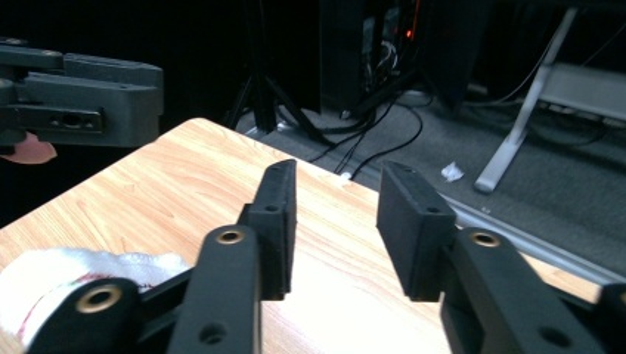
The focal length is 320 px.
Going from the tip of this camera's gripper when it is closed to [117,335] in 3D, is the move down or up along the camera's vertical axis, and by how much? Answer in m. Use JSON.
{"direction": "down", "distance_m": 0.018}

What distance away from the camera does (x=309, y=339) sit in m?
0.284

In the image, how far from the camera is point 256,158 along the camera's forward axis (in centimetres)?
48.7

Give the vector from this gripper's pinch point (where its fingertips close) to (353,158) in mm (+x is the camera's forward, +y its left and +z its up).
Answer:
(1347, -178, 89)

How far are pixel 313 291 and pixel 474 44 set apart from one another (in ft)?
4.163

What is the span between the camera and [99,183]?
46.8 centimetres

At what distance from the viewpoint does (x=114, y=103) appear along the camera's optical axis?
0.122 metres

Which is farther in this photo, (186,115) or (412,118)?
(412,118)

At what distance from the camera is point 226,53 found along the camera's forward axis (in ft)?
4.341

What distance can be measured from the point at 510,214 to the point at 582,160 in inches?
20.20

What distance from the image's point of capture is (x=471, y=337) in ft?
0.209

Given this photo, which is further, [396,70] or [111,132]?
[396,70]

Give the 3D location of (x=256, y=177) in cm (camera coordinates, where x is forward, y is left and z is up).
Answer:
(45.4, 7.9, -0.2)

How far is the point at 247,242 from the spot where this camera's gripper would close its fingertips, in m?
0.051

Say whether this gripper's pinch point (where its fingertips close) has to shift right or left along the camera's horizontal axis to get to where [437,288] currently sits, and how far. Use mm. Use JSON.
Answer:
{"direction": "right", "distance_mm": 21}

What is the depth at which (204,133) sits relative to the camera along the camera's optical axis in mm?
547

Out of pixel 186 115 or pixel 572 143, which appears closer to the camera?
pixel 186 115

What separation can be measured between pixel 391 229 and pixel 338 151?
1420 mm

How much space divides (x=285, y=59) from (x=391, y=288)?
1.282m

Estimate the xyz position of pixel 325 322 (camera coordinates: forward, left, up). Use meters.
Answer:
(0.295, -0.012, -0.134)

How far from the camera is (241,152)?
1.641 feet

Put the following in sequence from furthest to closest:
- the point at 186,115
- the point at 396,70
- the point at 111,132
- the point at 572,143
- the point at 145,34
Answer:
the point at 396,70 → the point at 572,143 → the point at 186,115 → the point at 145,34 → the point at 111,132

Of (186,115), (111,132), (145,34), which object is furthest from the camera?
(186,115)

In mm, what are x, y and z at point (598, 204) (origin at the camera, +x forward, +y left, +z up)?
(1172, -1053, -102)

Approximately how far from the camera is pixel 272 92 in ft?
4.855

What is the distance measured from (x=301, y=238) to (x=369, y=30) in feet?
4.626

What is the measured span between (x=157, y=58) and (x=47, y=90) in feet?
3.779
